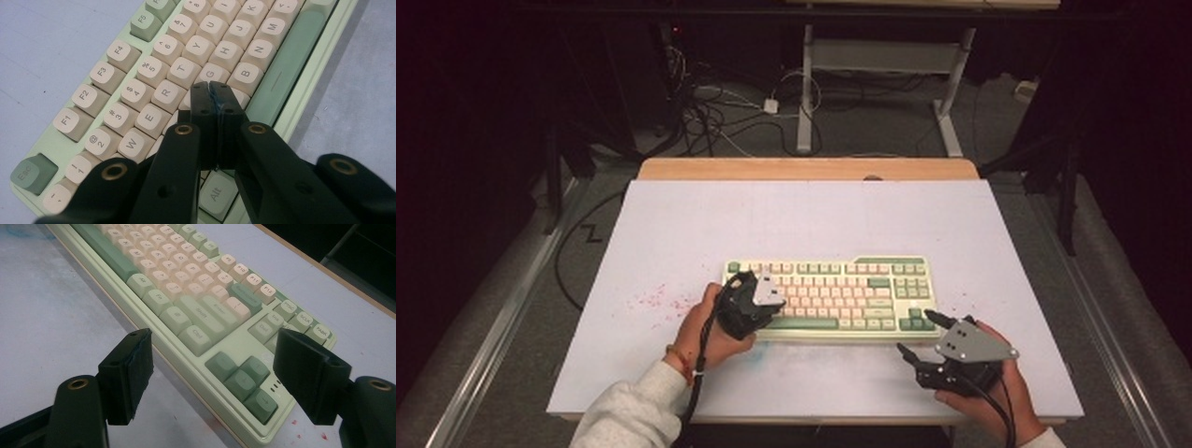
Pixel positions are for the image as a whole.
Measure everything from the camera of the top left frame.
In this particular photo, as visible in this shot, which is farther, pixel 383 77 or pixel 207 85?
pixel 383 77

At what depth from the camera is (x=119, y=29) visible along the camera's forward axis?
20.0cm

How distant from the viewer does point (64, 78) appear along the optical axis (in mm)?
193

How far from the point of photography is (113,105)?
127 millimetres

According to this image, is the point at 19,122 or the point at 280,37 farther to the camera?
the point at 19,122

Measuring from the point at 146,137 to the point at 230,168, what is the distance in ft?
0.187

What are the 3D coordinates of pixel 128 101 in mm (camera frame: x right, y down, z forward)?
(-44, -6, 128)

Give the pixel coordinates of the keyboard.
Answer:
(154, 70)

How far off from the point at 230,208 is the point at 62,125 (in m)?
0.113

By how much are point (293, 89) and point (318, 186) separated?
0.270 feet

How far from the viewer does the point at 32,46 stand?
218 millimetres

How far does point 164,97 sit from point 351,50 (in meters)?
0.137

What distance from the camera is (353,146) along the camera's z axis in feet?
0.406

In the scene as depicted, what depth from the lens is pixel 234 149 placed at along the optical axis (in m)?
0.086

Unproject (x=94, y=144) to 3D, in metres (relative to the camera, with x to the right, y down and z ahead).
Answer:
(-0.062, 0.019, 0.121)

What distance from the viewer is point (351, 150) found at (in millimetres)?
123

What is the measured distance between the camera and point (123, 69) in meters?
0.141

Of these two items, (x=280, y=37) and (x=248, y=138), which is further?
(x=280, y=37)
